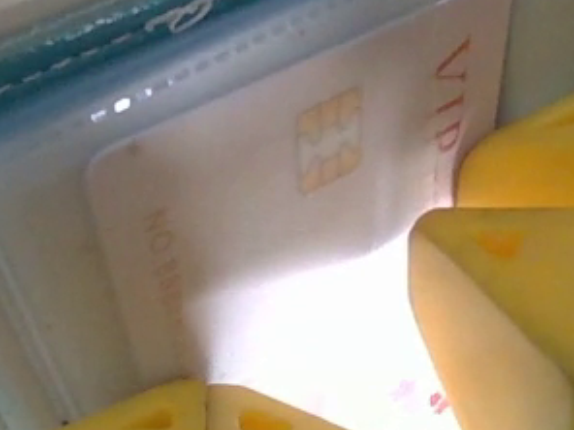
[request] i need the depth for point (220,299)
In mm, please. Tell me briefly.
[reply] The z-distance from the camera to point (220,299) is 89 millimetres.
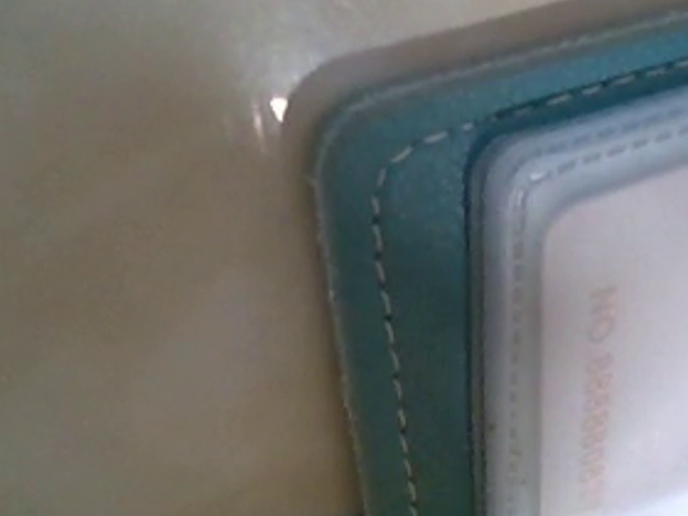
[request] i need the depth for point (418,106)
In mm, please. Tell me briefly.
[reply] The z-distance from the camera to point (418,106) is 66 millimetres.
